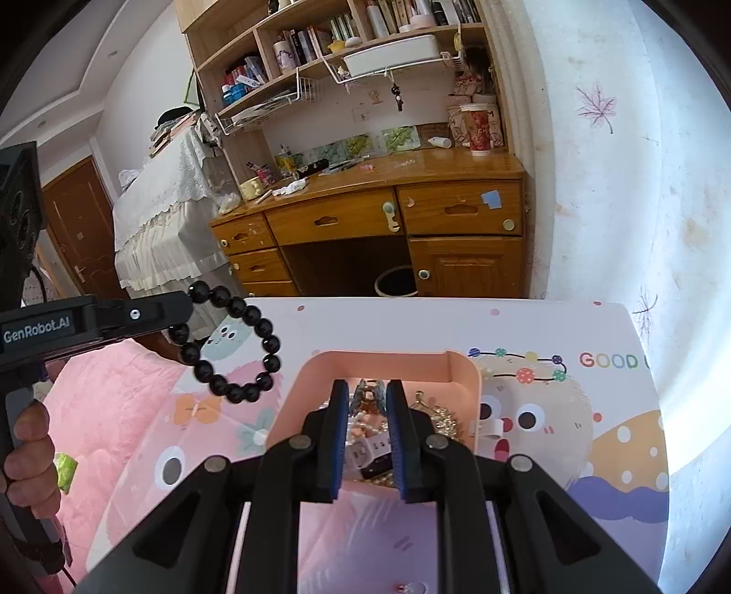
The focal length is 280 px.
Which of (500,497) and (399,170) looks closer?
(500,497)

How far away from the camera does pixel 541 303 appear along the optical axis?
12.26 inches

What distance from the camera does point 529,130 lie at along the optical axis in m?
0.461

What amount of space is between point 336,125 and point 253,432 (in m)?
1.284

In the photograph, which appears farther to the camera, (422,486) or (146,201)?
(146,201)

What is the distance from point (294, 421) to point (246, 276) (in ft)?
3.542

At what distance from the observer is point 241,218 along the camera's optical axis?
3.106ft

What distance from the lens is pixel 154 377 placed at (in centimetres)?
61.7

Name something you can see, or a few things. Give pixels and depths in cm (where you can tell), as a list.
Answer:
- white watch (370,449): 17.2 cm
- small ornate charm (367,396)
- table (570,328): 26.8 cm
- red bead (402,586)
- pink tray (374,363): 27.9 cm

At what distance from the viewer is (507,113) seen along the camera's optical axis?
600 millimetres

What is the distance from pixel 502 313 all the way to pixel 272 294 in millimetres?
1062

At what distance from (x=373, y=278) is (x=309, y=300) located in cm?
99.4

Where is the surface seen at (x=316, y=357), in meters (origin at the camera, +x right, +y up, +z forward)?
(-0.052, -0.045, 0.287)

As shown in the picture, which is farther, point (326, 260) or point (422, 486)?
point (326, 260)

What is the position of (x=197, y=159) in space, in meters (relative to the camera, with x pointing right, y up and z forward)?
(-0.782, 0.718, 0.971)

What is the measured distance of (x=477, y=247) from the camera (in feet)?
2.359

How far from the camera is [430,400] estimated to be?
25.9 cm

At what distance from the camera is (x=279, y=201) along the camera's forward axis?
83.7 cm
